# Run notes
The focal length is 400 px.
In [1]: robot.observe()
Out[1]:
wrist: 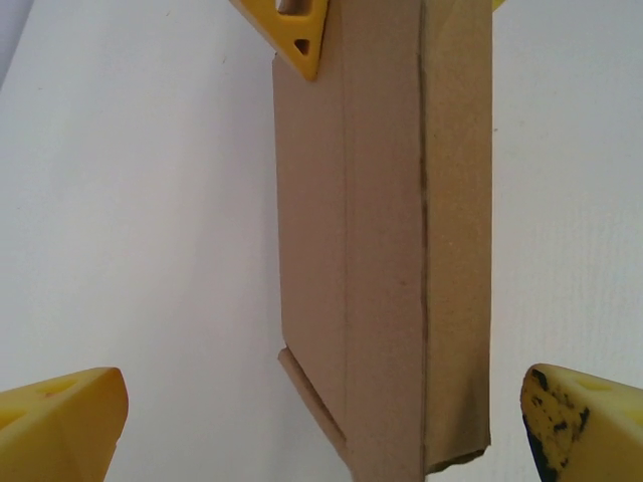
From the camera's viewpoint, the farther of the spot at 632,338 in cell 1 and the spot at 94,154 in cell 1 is the spot at 94,154 in cell 1.
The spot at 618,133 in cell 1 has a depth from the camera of 209mm.
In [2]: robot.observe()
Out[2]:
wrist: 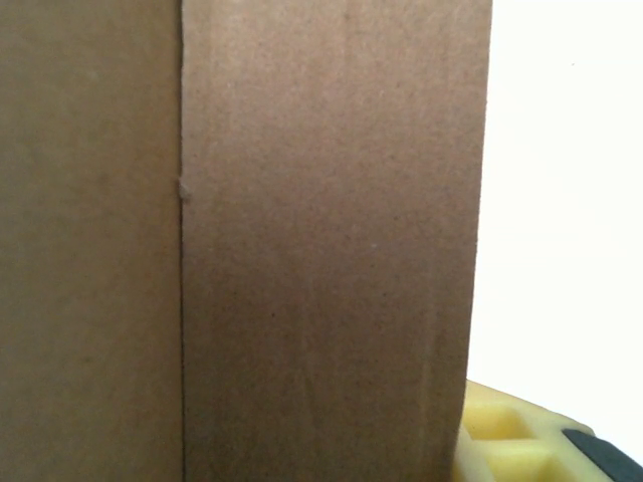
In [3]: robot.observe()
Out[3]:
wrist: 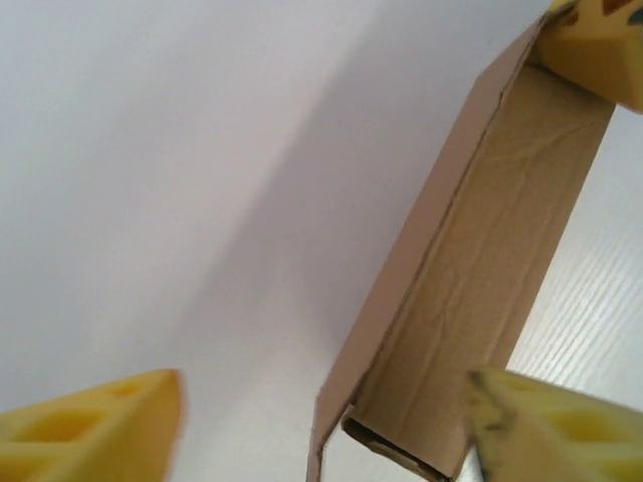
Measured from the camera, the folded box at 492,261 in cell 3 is 140mm away.
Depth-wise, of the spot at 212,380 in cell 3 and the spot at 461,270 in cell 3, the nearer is the spot at 461,270 in cell 3.
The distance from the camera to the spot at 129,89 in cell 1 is 368mm.
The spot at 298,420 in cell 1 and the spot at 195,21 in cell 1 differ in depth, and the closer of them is the spot at 298,420 in cell 1.
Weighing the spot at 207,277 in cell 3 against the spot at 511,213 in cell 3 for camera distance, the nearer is the spot at 511,213 in cell 3.
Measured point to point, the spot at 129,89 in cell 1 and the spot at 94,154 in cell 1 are 68mm apart.
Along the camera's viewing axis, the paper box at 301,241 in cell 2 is 50mm out.
